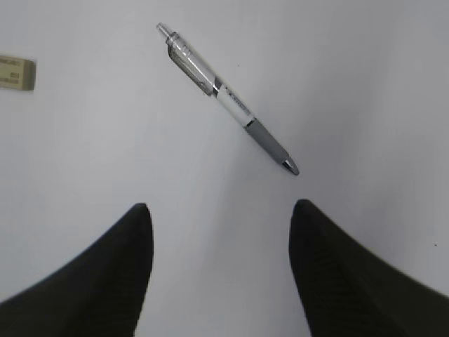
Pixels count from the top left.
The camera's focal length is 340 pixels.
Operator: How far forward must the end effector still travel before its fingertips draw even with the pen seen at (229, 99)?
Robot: 14.1 centimeters
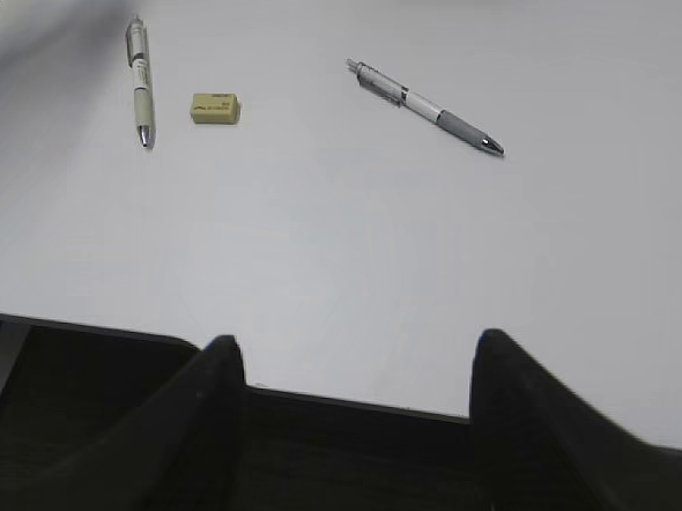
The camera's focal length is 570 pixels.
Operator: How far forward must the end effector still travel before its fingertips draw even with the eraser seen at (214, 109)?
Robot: 33.9 centimeters
